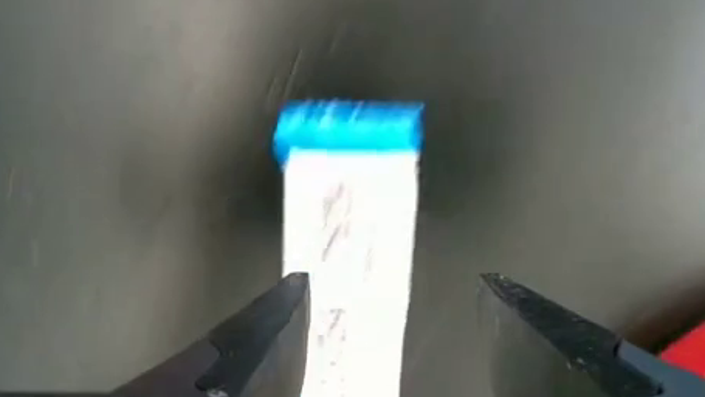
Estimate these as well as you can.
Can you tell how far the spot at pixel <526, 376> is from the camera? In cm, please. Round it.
Roughly 8 centimeters.
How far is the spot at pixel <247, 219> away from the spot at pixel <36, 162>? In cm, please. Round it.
Roughly 5 centimeters.
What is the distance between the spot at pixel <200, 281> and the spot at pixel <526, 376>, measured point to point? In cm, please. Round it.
My estimate is 9 centimeters.
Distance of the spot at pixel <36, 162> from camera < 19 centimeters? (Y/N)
Y.
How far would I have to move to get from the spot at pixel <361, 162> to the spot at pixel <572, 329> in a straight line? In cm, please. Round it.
roughly 6 centimeters
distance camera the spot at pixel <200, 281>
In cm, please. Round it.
About 13 centimeters from the camera.
